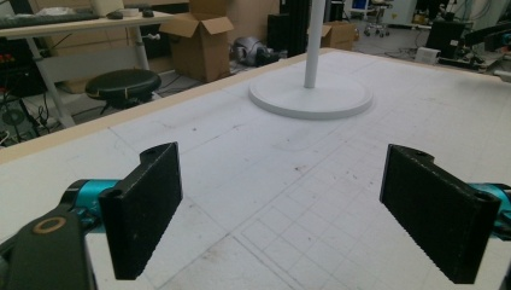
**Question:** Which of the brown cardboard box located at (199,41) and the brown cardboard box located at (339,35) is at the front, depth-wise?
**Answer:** brown cardboard box located at (199,41)

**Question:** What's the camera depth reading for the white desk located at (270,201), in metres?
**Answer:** 0.243

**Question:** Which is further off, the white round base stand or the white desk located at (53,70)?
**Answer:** white desk

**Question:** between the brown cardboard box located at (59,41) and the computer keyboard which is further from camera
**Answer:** brown cardboard box

